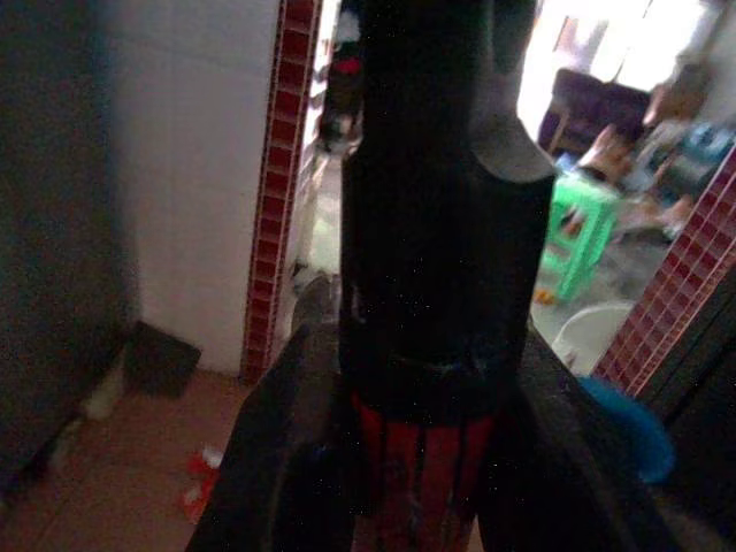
(1) Distance from camera to the point at (667, 329): does it exceed 60 centimetres?
Solution: yes
(2) What's the depth to the point at (152, 186), in cm? Number only.
Solution: 89.5
(3) which one is more distant the point at (144, 193) or the point at (508, 389)
Solution: point at (144, 193)
(4) How much distance separates the camera from the point at (282, 128), in cm? Number only.
Solution: 80.4
(5) Give me the range from the camera to the point at (105, 505). Give it in cm. Number only.
Solution: 81.6
(6) what depth is the point at (129, 166) at
Give it in cm. Number only.
Solution: 87.9
